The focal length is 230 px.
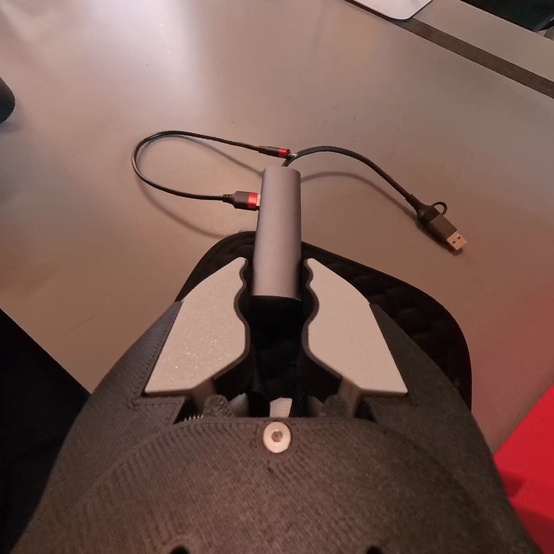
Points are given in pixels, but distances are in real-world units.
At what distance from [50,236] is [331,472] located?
21.4 centimetres

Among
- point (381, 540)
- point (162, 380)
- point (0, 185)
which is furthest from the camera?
point (0, 185)

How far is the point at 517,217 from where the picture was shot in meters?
0.217

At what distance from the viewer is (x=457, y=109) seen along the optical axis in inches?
10.89

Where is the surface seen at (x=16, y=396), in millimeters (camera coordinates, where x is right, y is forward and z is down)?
(-166, 148, 76)

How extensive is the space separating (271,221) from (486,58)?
0.463 meters

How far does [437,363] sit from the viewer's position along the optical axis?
0.445ft

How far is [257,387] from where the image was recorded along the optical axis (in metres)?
0.122

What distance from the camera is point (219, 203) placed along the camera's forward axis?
18.7cm

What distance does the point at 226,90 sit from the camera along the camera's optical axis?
244mm

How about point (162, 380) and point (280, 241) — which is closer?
point (162, 380)

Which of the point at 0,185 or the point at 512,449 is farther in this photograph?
the point at 0,185

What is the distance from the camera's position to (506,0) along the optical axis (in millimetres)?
1044

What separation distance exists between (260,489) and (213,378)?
2.9 cm

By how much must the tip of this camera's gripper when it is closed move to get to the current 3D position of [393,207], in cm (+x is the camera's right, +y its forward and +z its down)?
(10.3, 6.1, -5.4)

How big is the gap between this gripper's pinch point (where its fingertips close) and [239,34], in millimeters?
332

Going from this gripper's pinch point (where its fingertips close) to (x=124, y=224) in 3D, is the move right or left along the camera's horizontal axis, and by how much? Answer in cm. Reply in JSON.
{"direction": "left", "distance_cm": 11.2}

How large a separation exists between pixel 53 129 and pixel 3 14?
0.659 feet

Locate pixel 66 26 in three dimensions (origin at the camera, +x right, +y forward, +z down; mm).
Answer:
(-233, 258, -278)

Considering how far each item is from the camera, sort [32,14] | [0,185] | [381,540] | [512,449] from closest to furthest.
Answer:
[381,540] < [512,449] < [0,185] < [32,14]

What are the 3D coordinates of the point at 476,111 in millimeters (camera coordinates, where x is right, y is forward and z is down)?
(240, 279, -199)

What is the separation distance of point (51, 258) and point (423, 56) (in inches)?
19.00

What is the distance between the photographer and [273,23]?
0.310 metres

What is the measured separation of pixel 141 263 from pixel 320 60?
0.322 metres

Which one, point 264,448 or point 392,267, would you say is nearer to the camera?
point 264,448

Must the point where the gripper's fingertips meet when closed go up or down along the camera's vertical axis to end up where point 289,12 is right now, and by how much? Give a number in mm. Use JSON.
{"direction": "up", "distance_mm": 363}

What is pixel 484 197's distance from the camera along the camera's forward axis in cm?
22.3
